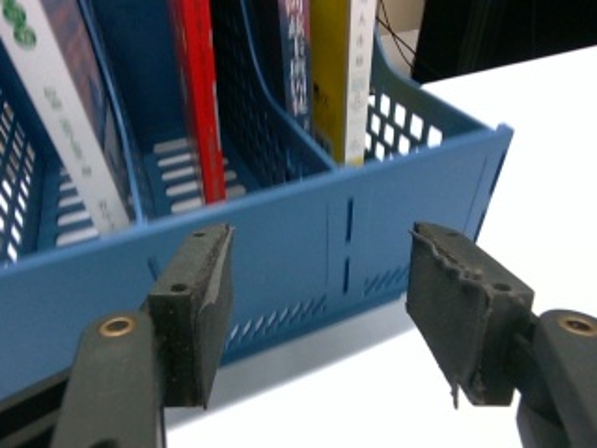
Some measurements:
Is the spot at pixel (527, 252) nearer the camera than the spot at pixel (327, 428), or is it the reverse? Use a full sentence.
When the spot at pixel (527, 252) and the spot at pixel (327, 428) are compared by distance to the camera, the closer is the spot at pixel (327, 428).

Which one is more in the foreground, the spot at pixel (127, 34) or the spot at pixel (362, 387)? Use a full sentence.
Between the spot at pixel (127, 34) and the spot at pixel (362, 387), the one more in the foreground is the spot at pixel (362, 387).

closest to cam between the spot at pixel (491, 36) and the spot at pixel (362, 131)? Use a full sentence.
For the spot at pixel (491, 36) versus the spot at pixel (362, 131), closer to the camera is the spot at pixel (362, 131).

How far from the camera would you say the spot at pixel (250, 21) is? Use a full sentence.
Looking through the camera, the spot at pixel (250, 21) is about 0.230 m away.

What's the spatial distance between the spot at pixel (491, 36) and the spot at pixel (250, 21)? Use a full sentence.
As the crow flies, the spot at pixel (491, 36) to the spot at pixel (250, 21) is 1.438 m.

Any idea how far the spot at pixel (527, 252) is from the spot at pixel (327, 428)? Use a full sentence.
The direct distance between the spot at pixel (527, 252) and the spot at pixel (327, 428) works out to 0.167 m.

